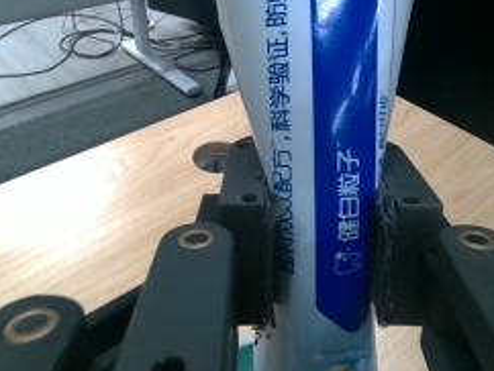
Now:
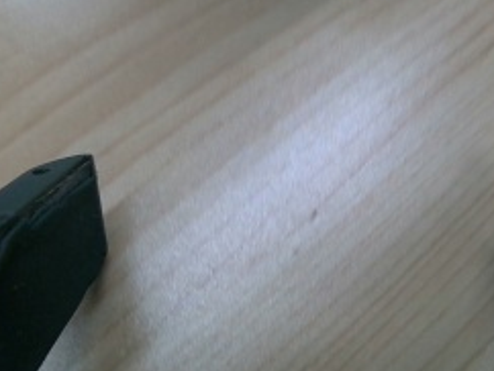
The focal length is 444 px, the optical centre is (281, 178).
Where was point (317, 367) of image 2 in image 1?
out of view
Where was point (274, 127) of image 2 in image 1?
out of view
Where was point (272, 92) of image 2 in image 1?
out of view
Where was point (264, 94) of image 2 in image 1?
out of view
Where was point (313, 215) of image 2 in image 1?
out of view
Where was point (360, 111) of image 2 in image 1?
out of view
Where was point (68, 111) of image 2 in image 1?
out of view
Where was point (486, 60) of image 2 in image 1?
out of view
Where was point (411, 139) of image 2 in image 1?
out of view
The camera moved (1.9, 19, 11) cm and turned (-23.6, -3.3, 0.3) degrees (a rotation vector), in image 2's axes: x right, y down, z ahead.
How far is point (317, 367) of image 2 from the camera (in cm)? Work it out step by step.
Match in image 1: out of view, so can't triangulate
Depth by eye ≈ 9.0 cm
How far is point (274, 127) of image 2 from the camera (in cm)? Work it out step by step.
Match in image 1: out of view, so can't triangulate
Depth by eye ≈ 11.2 cm
